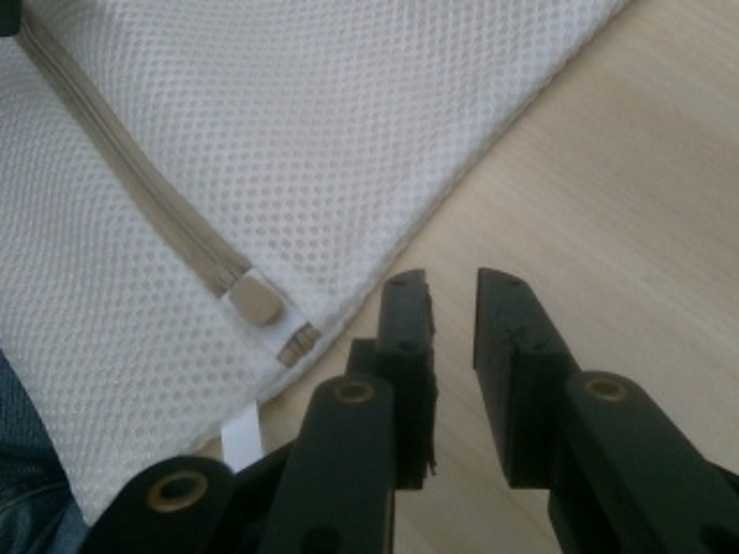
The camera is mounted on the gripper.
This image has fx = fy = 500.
At what distance from the camera does the spot at (241, 155) appear?
1) 11.2 centimetres
2) 16.4 centimetres
-> 2
Can you see whether the spot at (206, 349) or the spot at (601, 375) is farther from the camera?
1) the spot at (206, 349)
2) the spot at (601, 375)
-> 1
Estimate the camera's range to the spot at (174, 292).
1) 8.3 centimetres
2) 4.4 centimetres
3) 15.6 centimetres
-> 3
Pick the nearer of the spot at (723, 285) and the spot at (45, 75).
1) the spot at (45, 75)
2) the spot at (723, 285)
-> 2
dist the spot at (331, 190) to the spot at (601, 375)?
1) 30.7 centimetres
2) 18.1 centimetres
3) 10.6 centimetres
-> 3
The spot at (331, 190) is how far from the camera?
1) 15.7 centimetres
2) 10.6 centimetres
-> 1
Report the point-to-point distance between the spot at (723, 285) and the spot at (241, 155).
1) 54.5 centimetres
2) 22.8 centimetres
3) 35.3 centimetres
4) 14.8 centimetres
-> 4
